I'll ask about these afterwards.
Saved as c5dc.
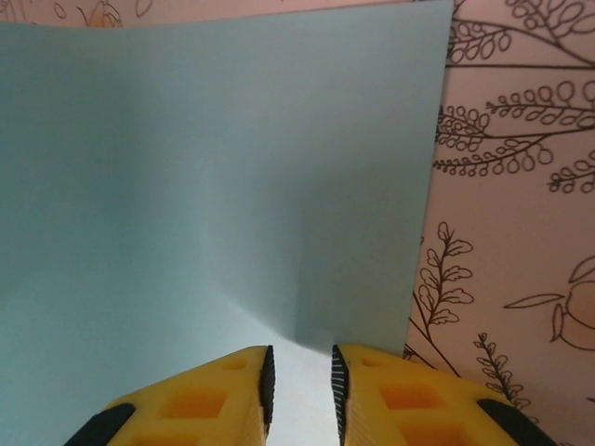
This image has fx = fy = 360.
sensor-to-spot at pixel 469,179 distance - 65 mm.
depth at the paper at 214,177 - 97 mm.
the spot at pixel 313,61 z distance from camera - 73 mm.
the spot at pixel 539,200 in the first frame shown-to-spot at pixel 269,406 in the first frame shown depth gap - 26 mm.
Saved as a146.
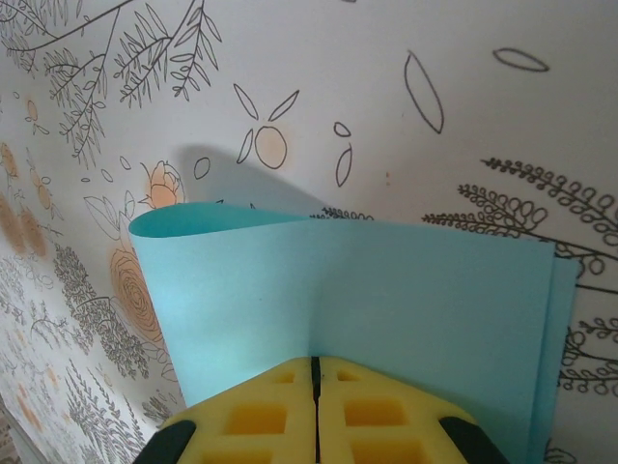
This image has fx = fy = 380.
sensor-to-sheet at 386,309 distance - 75 mm.
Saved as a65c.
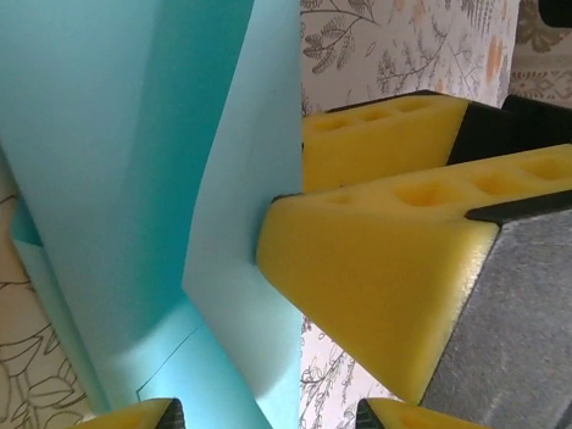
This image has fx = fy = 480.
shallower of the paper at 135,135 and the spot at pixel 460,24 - The paper at 135,135.
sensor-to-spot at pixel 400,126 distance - 127 mm.
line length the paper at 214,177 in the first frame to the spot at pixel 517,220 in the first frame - 71 mm.
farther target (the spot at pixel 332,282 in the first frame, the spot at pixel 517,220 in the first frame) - The spot at pixel 332,282 in the first frame.
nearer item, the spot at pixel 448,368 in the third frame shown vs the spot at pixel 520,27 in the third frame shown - The spot at pixel 448,368 in the third frame shown.
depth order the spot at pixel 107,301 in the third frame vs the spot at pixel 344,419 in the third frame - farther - The spot at pixel 344,419 in the third frame.
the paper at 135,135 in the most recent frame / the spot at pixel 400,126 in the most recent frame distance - 71 mm.
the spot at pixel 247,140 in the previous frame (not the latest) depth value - 85 mm.
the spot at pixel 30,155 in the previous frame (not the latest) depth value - 171 mm.
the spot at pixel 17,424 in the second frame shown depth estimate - 515 mm.
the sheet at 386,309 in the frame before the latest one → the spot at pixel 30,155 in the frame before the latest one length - 180 mm.
